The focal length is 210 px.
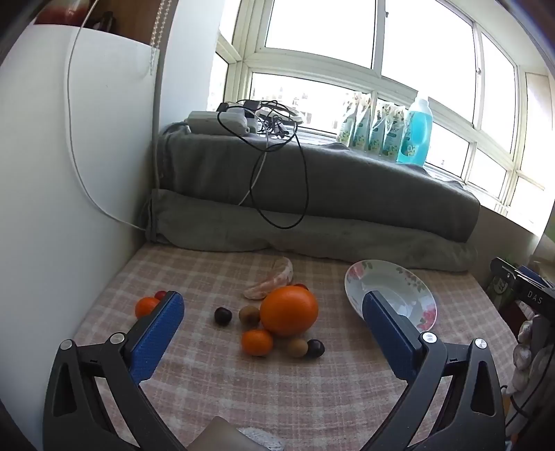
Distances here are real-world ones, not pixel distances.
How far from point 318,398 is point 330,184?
0.36 m

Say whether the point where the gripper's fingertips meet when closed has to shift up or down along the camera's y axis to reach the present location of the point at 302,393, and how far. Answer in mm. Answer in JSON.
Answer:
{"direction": "down", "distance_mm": 146}

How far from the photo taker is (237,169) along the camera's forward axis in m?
0.40

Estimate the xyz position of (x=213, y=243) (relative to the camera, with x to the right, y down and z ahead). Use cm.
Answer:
(-11.3, 2.3, 39.1)

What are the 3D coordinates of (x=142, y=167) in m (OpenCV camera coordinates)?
(-0.260, -0.125, 0.354)

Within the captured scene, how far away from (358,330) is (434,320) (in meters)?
0.13

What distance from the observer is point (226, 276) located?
1.119 ft

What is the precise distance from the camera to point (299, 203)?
420mm

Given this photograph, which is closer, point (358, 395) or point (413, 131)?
point (358, 395)

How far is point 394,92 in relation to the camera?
85.9 cm

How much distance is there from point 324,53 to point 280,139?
0.92m

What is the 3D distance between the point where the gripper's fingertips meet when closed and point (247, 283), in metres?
0.22

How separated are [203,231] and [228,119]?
0.23 meters

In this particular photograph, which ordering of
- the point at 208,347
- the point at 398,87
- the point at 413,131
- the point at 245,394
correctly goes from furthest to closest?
the point at 398,87 → the point at 413,131 → the point at 208,347 → the point at 245,394

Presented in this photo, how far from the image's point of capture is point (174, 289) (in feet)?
0.98

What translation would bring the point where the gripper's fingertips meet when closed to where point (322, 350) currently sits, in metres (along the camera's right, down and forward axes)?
(0.061, 0.113, 0.097)

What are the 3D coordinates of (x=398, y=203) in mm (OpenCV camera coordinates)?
(273, -60, 404)

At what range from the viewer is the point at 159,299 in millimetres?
255

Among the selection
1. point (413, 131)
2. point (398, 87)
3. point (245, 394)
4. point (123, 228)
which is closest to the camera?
point (245, 394)

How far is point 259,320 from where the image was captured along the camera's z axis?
0.871 ft

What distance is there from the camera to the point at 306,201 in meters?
0.41

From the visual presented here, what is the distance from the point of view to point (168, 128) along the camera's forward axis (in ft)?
1.24

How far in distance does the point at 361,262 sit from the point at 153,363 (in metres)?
0.37

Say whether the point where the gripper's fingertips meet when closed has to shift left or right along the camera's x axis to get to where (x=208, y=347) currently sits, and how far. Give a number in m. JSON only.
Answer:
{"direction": "left", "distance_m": 0.078}

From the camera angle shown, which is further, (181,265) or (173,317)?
(181,265)

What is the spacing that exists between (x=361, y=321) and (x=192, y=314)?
0.819ft

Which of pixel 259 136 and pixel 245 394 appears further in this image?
pixel 259 136
